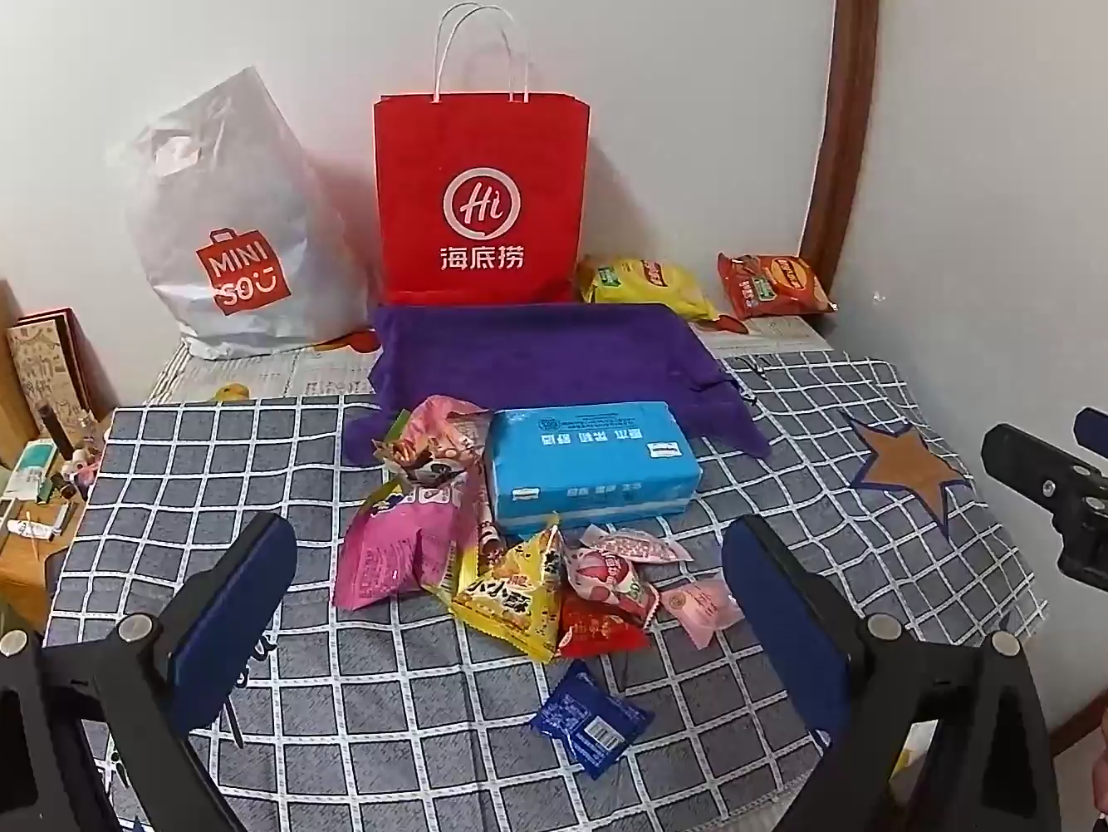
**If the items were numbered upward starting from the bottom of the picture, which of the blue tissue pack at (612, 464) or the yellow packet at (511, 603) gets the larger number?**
The blue tissue pack.

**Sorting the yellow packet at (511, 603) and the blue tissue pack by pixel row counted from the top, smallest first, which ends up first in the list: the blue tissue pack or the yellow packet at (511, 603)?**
The blue tissue pack.

